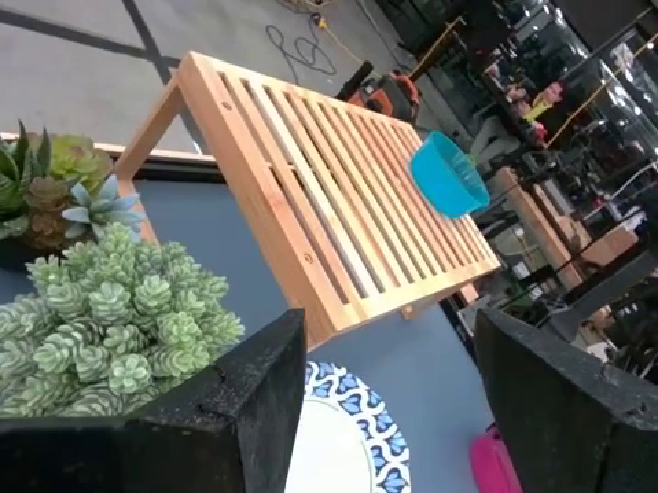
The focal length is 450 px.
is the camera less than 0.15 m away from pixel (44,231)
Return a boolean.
false

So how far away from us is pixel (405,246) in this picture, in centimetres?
44.1 cm

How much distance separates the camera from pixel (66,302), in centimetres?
24.5 cm

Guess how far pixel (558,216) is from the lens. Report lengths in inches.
85.6 in

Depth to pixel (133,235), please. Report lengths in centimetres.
31.4 cm

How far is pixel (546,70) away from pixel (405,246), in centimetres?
433.2 cm

